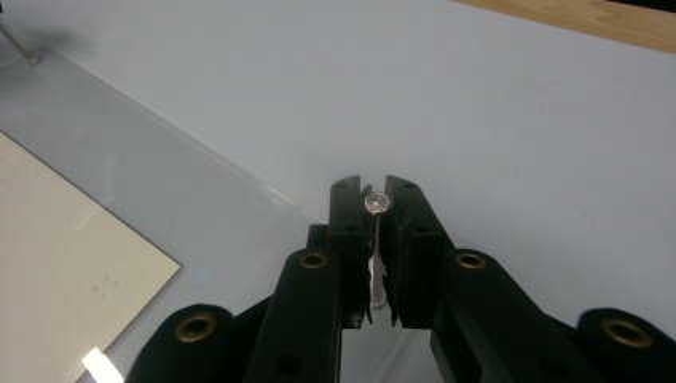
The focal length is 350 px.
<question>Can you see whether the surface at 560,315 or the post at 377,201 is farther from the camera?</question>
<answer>surface at 560,315</answer>
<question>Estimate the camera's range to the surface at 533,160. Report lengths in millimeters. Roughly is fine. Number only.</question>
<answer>163</answer>
